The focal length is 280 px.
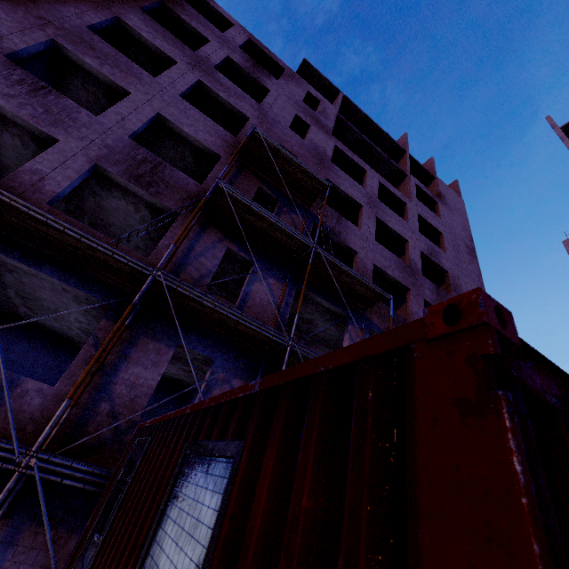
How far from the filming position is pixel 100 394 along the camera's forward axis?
22.0 feet

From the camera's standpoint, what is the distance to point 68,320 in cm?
1088

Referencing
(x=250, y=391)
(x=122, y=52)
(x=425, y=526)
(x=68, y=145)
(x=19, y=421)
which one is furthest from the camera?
(x=122, y=52)

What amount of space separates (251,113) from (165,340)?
1283 cm

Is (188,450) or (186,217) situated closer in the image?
(188,450)

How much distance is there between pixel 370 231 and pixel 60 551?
1644 cm

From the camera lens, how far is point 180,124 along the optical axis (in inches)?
468

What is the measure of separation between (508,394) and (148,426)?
4.67 metres

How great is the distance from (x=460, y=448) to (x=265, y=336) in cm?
783

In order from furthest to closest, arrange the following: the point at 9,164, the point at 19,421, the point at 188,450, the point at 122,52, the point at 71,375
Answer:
the point at 122,52 → the point at 9,164 → the point at 71,375 → the point at 19,421 → the point at 188,450

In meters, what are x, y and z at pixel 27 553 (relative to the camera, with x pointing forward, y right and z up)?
(5.16, -4.67, -4.88)

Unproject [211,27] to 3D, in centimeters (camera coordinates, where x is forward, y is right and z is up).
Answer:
(1662, -429, 1504)

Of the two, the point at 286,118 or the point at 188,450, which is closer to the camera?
the point at 188,450

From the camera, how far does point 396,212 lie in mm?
22047

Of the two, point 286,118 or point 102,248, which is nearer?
point 102,248

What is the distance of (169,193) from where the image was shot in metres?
10.1

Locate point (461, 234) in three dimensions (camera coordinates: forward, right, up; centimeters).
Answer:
(2420, 1509, 427)

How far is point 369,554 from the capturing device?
2.10 ft

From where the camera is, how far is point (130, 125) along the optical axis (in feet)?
34.4

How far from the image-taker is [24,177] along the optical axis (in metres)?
7.82

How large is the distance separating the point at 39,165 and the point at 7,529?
8632 millimetres

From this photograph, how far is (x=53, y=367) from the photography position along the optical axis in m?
12.7

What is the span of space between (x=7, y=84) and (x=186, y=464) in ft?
41.4
